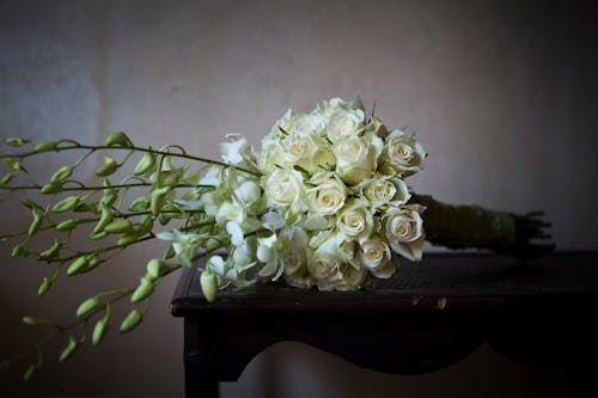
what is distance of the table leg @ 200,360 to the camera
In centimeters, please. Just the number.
88.5
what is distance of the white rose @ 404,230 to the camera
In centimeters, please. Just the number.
89.3
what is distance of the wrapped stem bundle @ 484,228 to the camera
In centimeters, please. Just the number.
116.0
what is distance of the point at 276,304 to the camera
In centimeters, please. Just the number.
88.0
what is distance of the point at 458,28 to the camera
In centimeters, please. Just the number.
145.3
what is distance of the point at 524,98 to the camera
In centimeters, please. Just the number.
148.9
